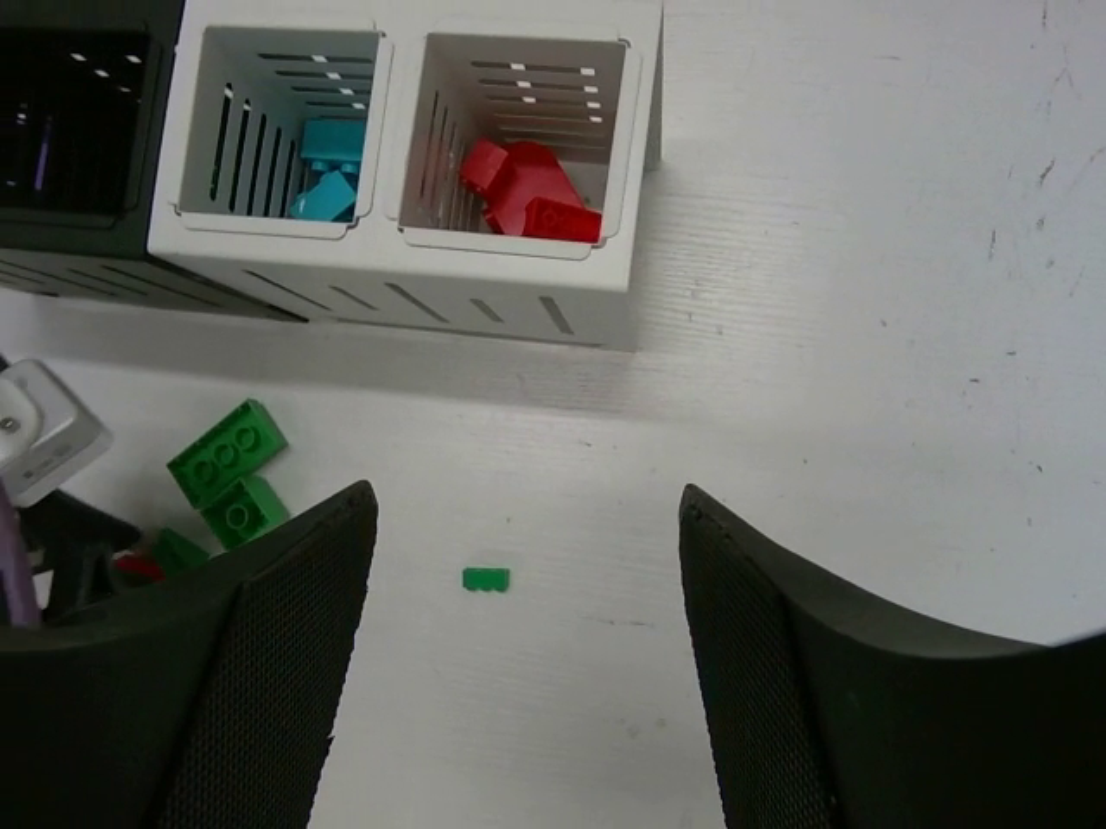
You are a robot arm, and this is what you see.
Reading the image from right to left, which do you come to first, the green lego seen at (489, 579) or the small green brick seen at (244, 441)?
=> the green lego
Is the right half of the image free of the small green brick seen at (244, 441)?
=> yes
